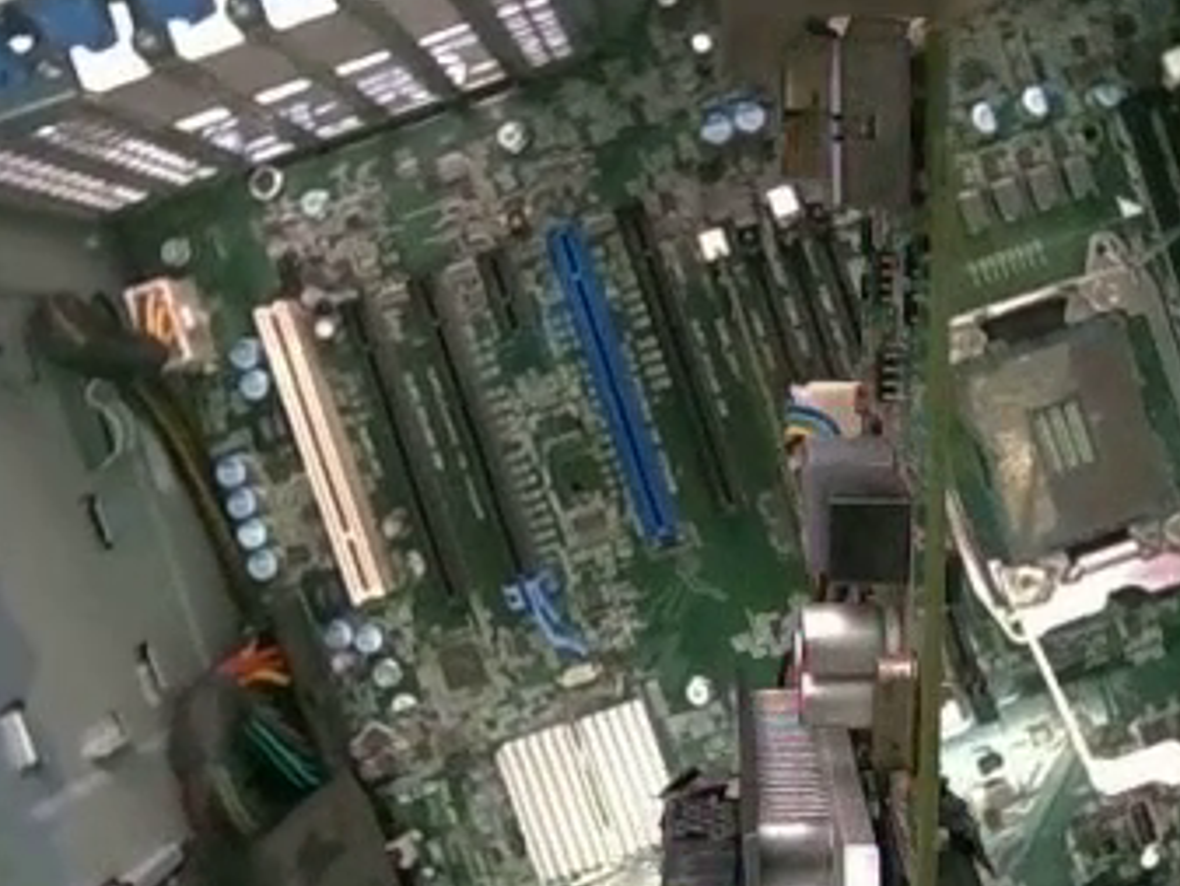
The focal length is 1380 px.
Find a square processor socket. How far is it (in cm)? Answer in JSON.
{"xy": [1055, 404], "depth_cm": 38.8}
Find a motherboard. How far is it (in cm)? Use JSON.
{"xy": [519, 344], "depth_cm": 38.8}
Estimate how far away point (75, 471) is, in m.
0.33
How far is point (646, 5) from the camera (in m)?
0.38
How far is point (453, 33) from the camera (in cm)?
32.4
